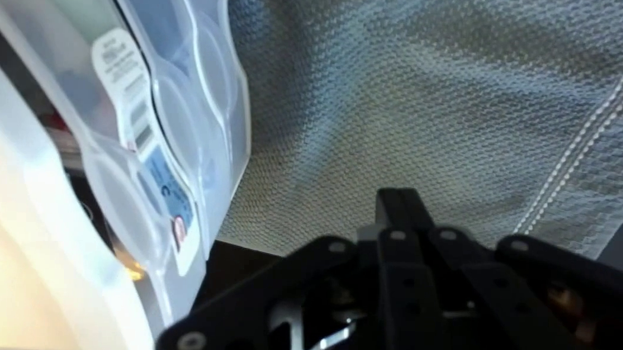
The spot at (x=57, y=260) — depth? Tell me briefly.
Measured from the camera, the spot at (x=57, y=260) is 134 millimeters away.
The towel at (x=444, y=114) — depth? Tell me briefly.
Measured from the camera, the towel at (x=444, y=114) is 270 millimeters away.
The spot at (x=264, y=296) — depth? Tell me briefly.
Measured from the camera, the spot at (x=264, y=296) is 99 millimeters away.
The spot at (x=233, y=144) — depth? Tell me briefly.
Measured from the camera, the spot at (x=233, y=144) is 256 millimeters away.
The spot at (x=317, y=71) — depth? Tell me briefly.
Measured from the camera, the spot at (x=317, y=71) is 263 millimeters away.
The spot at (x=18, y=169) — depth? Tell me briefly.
Measured from the camera, the spot at (x=18, y=169) is 111 millimeters away.
